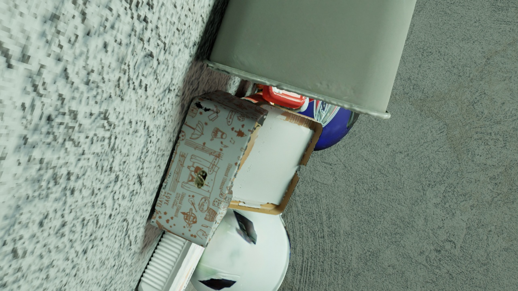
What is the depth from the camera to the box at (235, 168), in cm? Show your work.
Edge pixels: (255, 103), (202, 247)
Actual span across the view ~ 21.9 cm
Span in the image = sqrt((255 - 202)**2 + (247 - 103)**2) = 153 px
Focal length ~ 370 px
Distance from the camera = focal length * actual span / span in the image = 370 * 21.9 / 153 = 53.0 cm
